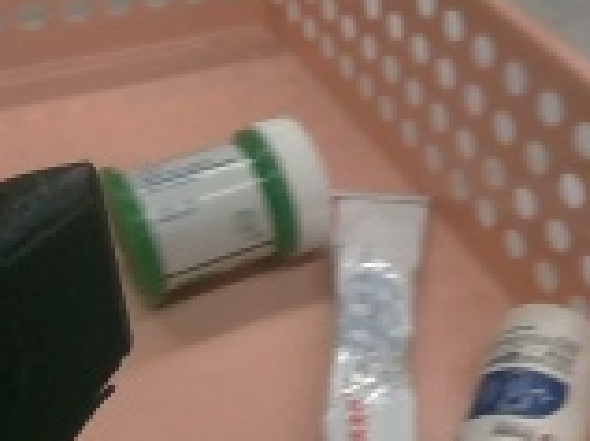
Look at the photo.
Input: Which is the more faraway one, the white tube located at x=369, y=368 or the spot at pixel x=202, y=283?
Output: My answer is the spot at pixel x=202, y=283.
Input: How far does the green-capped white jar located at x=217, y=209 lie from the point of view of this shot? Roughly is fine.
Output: The green-capped white jar located at x=217, y=209 sits about 0.22 m away.
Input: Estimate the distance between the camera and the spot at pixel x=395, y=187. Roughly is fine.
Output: Maybe 0.28 m.
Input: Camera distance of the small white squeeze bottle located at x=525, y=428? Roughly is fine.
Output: Roughly 0.17 m.
